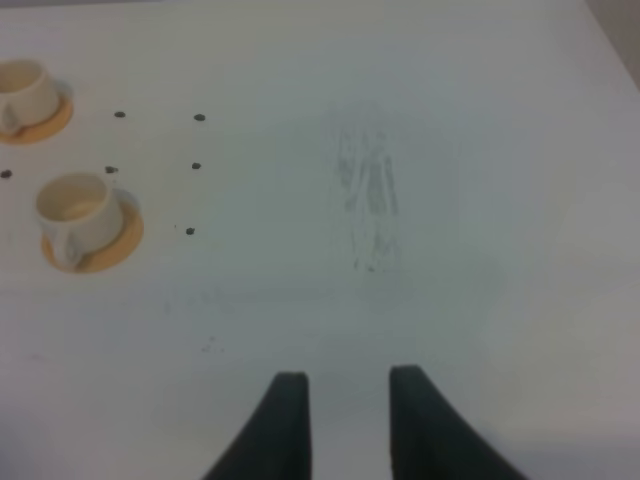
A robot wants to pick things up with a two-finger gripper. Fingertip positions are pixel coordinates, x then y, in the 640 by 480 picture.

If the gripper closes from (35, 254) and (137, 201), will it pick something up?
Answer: Yes

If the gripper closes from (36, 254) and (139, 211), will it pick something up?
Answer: Yes

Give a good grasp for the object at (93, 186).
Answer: [[33, 248], [136, 205]]

